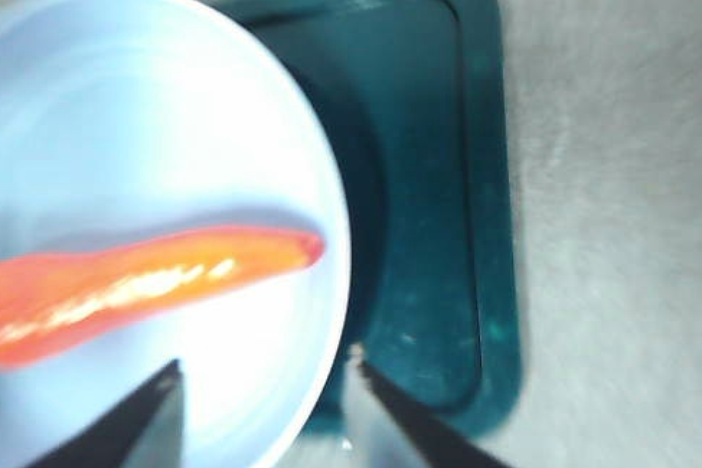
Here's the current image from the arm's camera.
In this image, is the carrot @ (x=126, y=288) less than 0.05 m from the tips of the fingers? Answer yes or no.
No.
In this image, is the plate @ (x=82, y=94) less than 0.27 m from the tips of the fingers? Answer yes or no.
Yes.
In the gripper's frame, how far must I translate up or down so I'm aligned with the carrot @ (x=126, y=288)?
Down 0.021 m.
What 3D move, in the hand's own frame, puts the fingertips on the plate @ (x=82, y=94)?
Left 0.073 m; up 0.037 m; forward 0.156 m.
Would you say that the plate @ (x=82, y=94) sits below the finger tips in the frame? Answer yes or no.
No.
